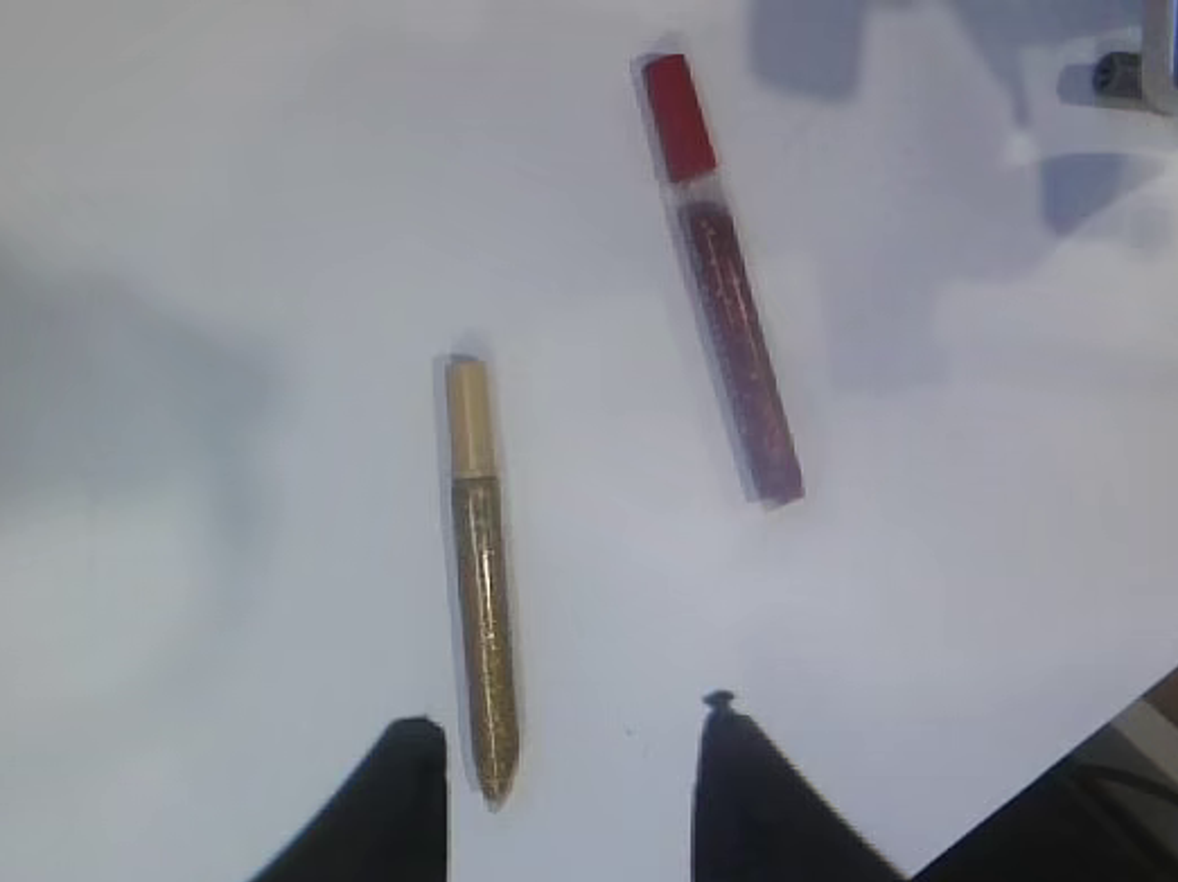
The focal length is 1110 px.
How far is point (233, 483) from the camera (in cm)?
31.3
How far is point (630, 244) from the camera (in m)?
0.319
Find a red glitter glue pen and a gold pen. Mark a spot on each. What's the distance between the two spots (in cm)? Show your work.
Red glitter glue pen: pixel (702, 215), depth: about 31.5 cm
Gold pen: pixel (468, 382), depth: about 30.7 cm
Difference in the image plane: about 8.2 cm
Depth difference = 31.5 - 30.7 = 0.8 cm
Total distance = sqrt(difference in the image plane^2 + depth difference^2) = sqrt(8.2^2 + 0.8^2) = 8.2 cm
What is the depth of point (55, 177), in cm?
29.8
